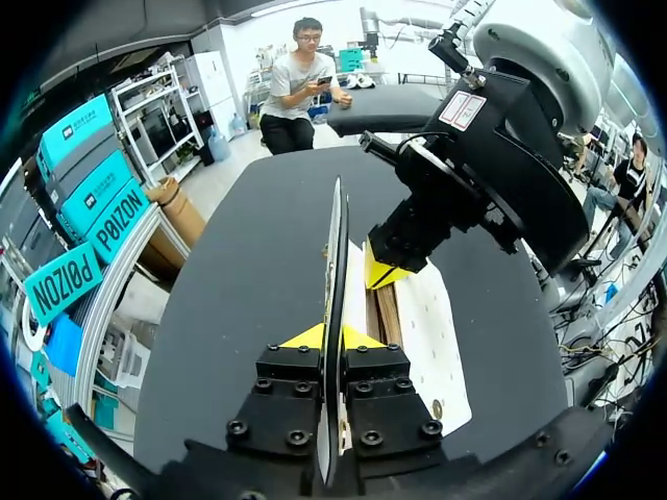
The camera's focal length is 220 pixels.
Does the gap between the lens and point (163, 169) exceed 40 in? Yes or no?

Yes.

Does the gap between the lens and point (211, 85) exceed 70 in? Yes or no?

Yes.

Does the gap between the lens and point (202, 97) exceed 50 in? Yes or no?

Yes.

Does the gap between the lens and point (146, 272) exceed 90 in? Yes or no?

No.

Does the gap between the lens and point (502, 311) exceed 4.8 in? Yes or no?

Yes.

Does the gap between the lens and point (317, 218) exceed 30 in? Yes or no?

No.

